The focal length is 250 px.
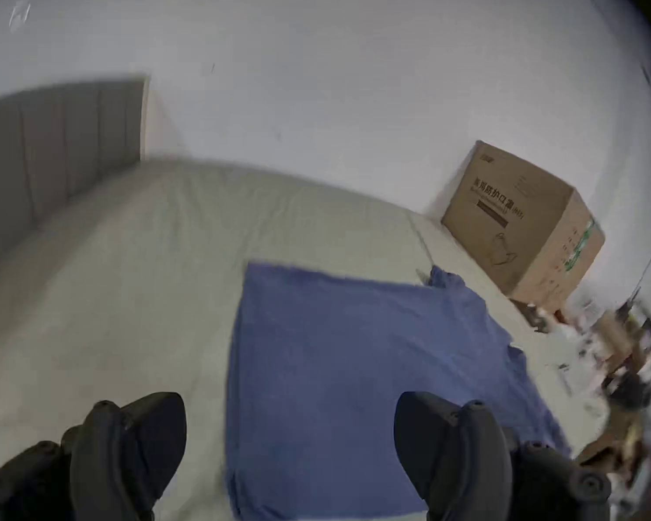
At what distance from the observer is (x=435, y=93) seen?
922 mm

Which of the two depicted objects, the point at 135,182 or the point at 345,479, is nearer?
the point at 345,479

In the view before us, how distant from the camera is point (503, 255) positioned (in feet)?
2.89

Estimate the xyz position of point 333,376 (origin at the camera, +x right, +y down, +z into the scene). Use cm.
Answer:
(1.3, 15.4, 30.8)

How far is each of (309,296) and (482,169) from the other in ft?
3.73

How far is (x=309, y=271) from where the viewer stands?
1.643 ft

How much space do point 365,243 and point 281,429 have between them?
0.55 m

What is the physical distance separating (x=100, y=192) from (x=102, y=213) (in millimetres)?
131

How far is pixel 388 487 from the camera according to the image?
189 millimetres

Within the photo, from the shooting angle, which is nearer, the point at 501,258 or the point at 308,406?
the point at 308,406

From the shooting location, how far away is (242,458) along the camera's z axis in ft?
0.62

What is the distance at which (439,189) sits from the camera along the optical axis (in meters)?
1.20

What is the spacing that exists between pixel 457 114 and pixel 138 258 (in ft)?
4.47

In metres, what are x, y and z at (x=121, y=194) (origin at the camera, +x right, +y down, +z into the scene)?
(-0.692, -0.257, 0.652)

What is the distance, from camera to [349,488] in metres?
0.18

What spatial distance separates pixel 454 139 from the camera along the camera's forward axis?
1052 millimetres

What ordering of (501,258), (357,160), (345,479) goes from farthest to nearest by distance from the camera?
(357,160)
(501,258)
(345,479)

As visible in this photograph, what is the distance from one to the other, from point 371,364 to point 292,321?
13.8cm

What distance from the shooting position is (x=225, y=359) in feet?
0.95

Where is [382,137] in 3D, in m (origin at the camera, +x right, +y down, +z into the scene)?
(0.266, -0.551, 1.026)

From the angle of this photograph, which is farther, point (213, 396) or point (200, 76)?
point (200, 76)

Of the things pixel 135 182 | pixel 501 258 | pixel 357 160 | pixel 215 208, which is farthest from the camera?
pixel 357 160

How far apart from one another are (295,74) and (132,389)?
43.94 inches
